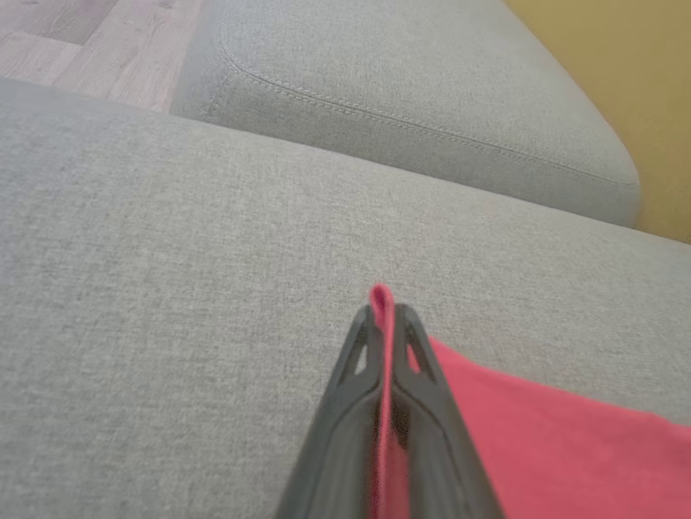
pixel (x=643, y=223) observed depth (centimetres):
57.3
distance from pixel (x=187, y=381) to pixel (x=603, y=213) (centimetres):
52.6
more distant of pixel (x=436, y=416) / pixel (x=187, y=381):
pixel (x=187, y=381)
estimated 3D distance, pixel (x=316, y=311) to pixel (x=643, y=223) (centimetres):
59.7
distance camera to pixel (x=360, y=418) (centimetres):
7.1
measured distance pixel (x=436, y=416) to pixel (x=464, y=257) (centimetres):
16.2
